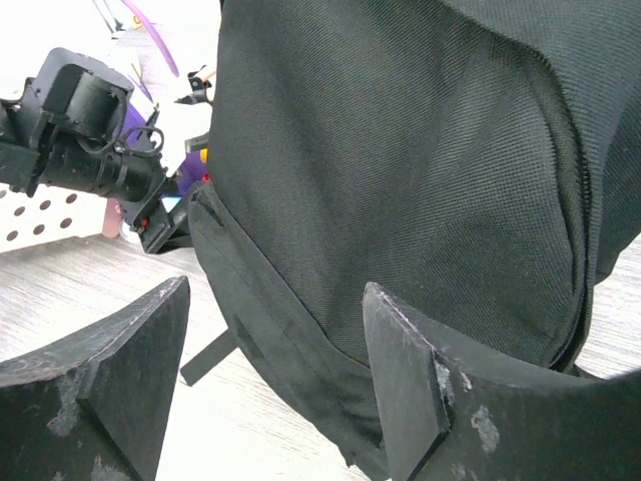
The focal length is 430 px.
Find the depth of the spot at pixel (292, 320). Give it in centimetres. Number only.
27.7

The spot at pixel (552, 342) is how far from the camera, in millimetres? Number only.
178

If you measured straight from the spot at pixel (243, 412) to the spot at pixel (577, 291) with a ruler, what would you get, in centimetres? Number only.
37.3

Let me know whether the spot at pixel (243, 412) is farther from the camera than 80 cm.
Nope.

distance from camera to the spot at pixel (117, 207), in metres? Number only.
0.590

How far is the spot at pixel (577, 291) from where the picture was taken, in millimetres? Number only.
152

